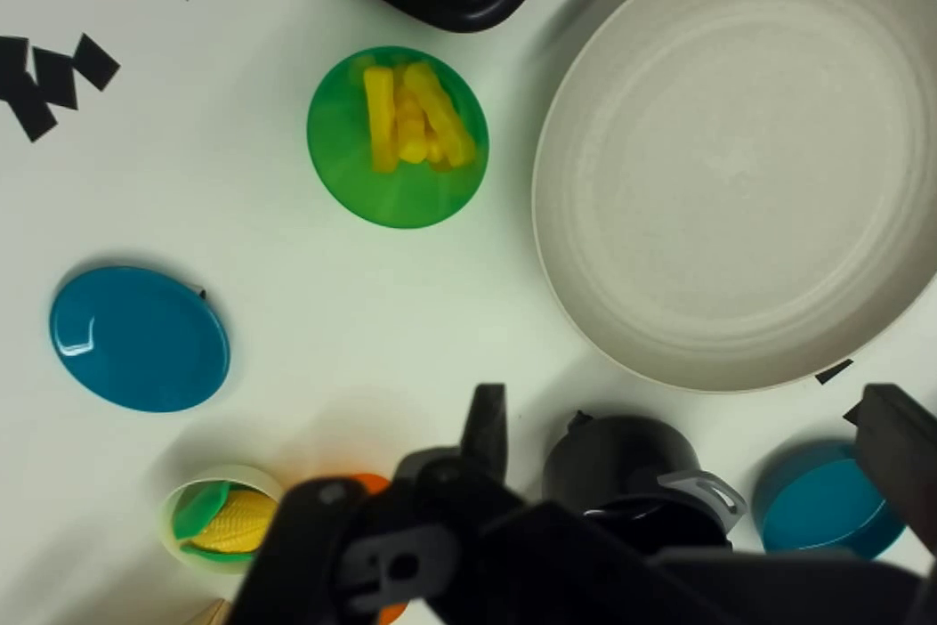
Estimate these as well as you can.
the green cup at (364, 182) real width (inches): 3.1
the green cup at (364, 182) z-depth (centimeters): 30.7
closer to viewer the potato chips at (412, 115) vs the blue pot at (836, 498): potato chips
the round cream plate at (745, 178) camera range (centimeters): 38.0
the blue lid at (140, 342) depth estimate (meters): 0.392
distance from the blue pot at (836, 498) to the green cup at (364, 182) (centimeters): 38.8
